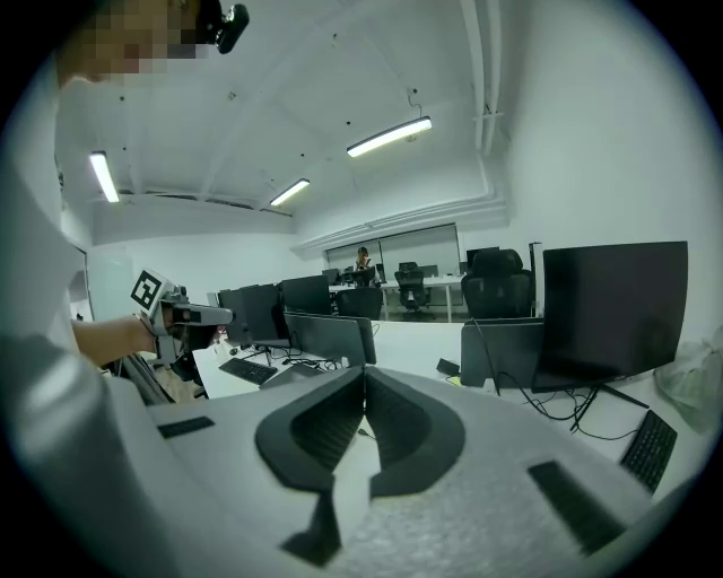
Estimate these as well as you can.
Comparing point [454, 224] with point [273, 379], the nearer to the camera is point [273, 379].
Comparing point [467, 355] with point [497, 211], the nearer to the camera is point [467, 355].
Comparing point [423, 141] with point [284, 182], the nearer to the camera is point [423, 141].
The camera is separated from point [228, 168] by 2.4 meters.
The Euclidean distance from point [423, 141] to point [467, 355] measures 3.6 meters.
